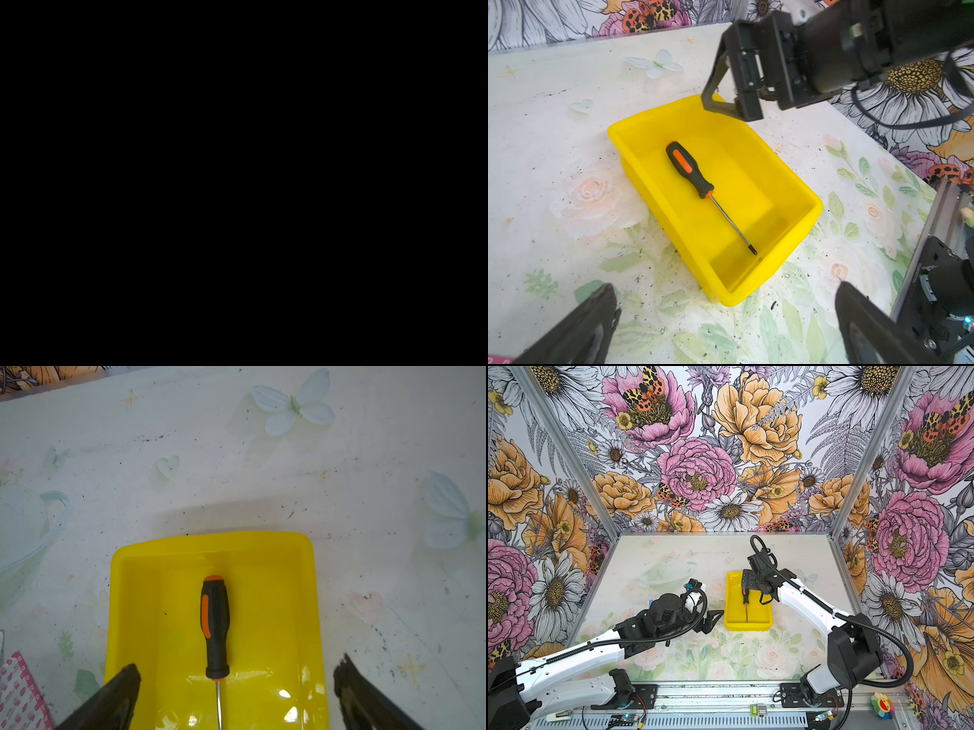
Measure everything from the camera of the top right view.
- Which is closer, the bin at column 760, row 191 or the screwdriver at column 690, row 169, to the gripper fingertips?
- the screwdriver
